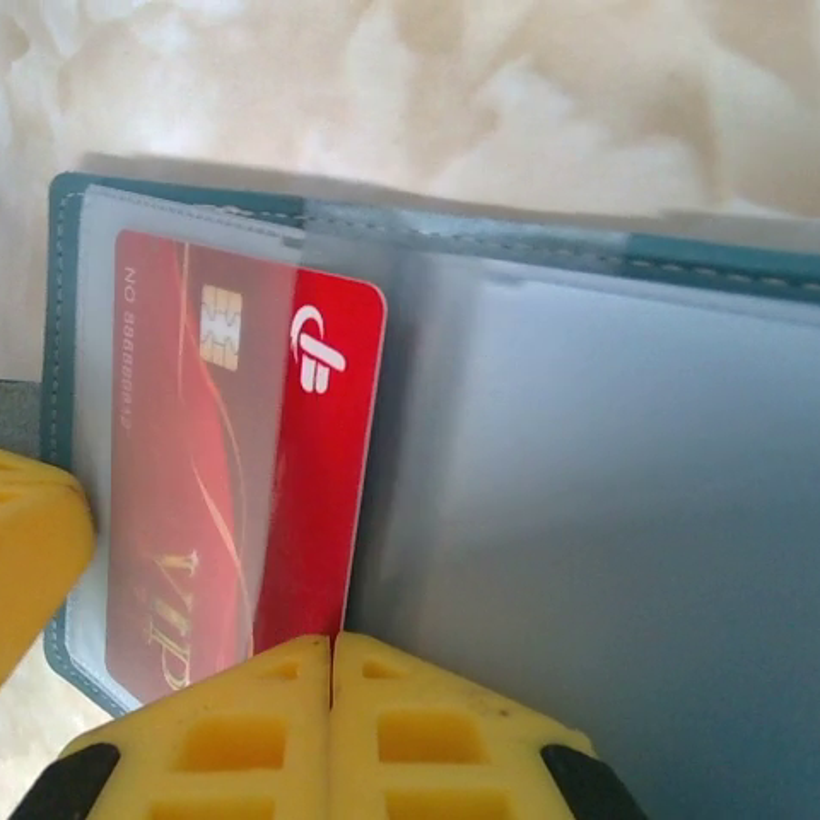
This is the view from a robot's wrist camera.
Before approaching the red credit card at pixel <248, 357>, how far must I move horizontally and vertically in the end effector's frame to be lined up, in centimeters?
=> left: 1.2 centimeters / up: 3.9 centimeters
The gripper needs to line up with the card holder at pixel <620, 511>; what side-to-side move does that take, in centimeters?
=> right: 3.1 centimeters
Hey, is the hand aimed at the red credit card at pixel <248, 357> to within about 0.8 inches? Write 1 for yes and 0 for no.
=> 0
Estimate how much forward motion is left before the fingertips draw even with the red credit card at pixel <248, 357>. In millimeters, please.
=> 19 millimeters
